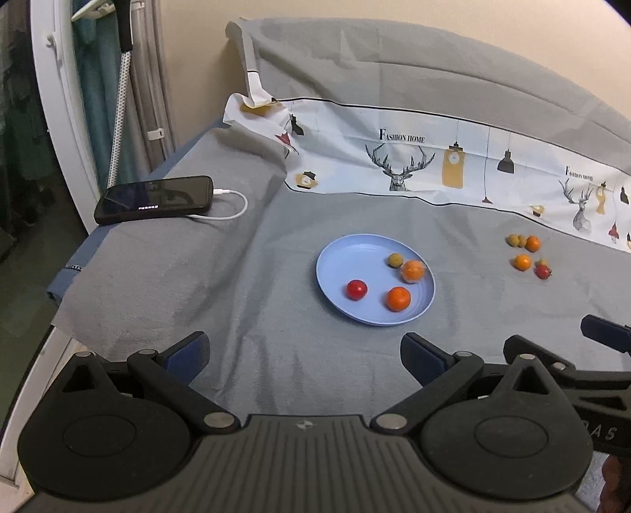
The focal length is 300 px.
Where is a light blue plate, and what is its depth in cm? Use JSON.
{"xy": [339, 256], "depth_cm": 49.8}
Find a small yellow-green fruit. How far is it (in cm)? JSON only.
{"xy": [395, 260], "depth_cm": 48.8}
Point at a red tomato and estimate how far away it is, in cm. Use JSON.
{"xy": [357, 289], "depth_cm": 43.1}
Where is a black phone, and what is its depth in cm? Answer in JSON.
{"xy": [154, 199], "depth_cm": 33.1}
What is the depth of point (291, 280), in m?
0.465
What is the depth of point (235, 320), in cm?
41.2
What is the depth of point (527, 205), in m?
0.621
